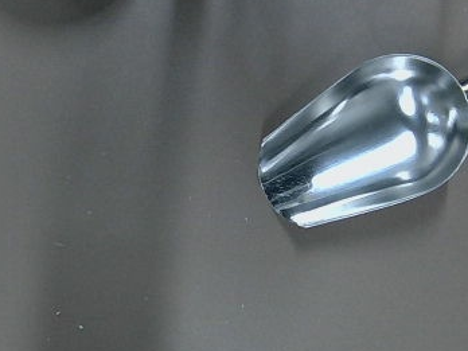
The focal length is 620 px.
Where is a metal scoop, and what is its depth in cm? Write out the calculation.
Location: (370, 160)
Edges: (408, 53), (455, 171)
Size in pixels = √((455 - 408)² + (171 - 53)²) = 127 px
Real size ≈ 8.6 cm
Distance = focal length × real size / size in pixels = 620 × 8.6 / 127 = 42.0 cm
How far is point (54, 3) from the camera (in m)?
0.472
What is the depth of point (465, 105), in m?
0.410
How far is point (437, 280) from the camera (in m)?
0.451
